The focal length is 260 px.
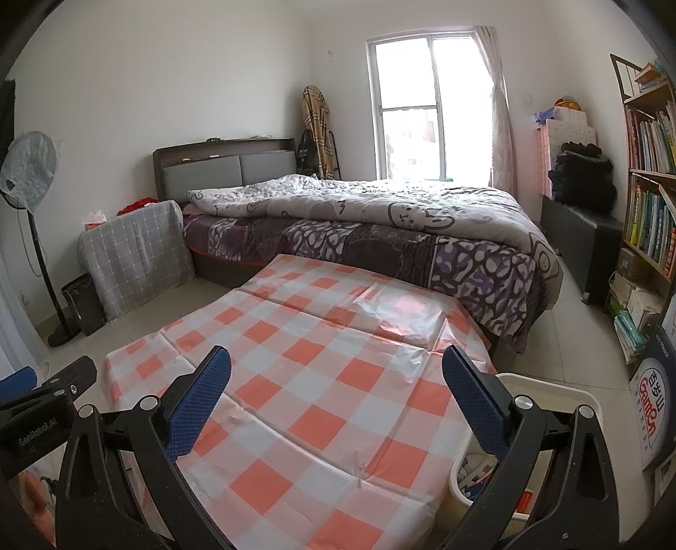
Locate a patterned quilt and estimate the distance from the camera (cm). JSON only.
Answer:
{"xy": [380, 220], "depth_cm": 79.1}

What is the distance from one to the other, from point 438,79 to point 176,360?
302.0 centimetres

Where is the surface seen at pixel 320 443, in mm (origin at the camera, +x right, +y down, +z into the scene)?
(-23, 204, 273)

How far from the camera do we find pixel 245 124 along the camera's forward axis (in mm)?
2050

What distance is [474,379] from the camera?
82 millimetres

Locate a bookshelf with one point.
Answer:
(647, 178)

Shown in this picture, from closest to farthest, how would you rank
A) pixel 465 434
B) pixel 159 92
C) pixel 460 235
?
pixel 465 434, pixel 460 235, pixel 159 92

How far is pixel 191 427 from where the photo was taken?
0.070 metres

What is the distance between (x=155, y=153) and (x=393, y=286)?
1.898 metres

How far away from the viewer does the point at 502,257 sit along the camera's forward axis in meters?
0.547

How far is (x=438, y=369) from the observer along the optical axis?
0.366 meters

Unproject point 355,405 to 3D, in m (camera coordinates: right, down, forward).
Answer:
(0.024, 0.176, 0.327)

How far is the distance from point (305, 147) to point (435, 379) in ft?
8.886

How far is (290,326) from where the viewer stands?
51.1 cm

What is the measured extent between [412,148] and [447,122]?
504 millimetres

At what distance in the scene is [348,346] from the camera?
44.3 centimetres

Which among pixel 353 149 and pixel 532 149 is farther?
pixel 353 149

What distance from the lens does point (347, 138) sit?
2743 mm

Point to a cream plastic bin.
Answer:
[549, 391]

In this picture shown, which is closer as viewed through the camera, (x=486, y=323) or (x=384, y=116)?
(x=486, y=323)
